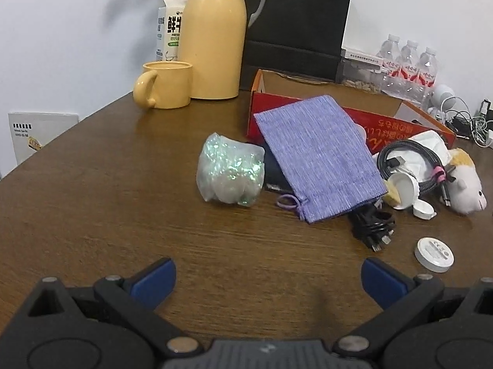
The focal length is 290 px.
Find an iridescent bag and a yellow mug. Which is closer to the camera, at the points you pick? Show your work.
Iridescent bag: at (231, 174), depth ~ 23.5 cm
Yellow mug: at (166, 84), depth ~ 46.6 cm
Depths: 23.5 < 46.6
Closer to the camera: iridescent bag
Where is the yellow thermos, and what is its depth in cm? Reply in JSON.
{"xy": [213, 33], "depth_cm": 49.9}
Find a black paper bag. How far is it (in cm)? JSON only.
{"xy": [299, 22], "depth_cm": 61.6}
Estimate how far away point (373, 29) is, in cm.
70.5
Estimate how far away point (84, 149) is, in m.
0.322
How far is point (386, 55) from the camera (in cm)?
71.9
